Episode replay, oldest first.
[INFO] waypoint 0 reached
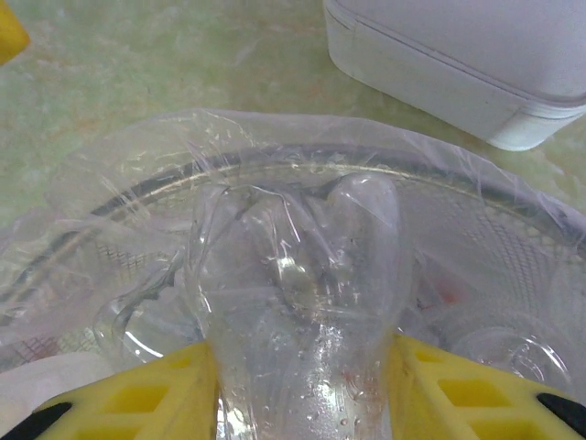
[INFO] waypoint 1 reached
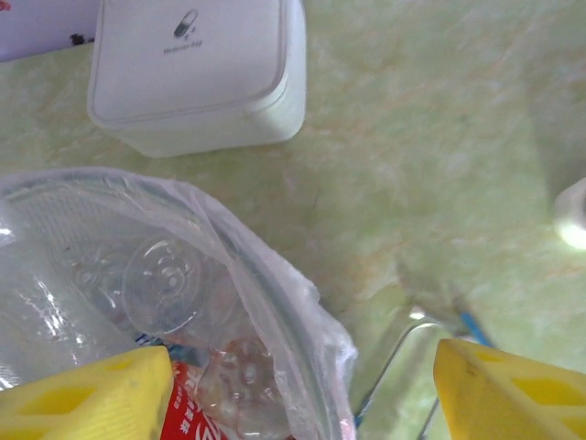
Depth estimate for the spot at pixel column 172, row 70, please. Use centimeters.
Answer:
41.0
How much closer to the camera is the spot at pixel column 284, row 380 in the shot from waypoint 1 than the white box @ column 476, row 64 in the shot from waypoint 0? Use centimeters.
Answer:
15.6
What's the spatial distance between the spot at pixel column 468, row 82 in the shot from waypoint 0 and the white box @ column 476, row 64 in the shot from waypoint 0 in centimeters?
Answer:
1.5
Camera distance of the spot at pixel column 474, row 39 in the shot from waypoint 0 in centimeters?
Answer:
28.8
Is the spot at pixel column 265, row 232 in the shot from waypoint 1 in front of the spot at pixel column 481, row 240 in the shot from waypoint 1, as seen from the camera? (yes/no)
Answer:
No
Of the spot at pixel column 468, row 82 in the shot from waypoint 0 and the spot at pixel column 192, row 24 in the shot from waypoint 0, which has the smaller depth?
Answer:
spot at pixel column 468, row 82 in the shot from waypoint 0
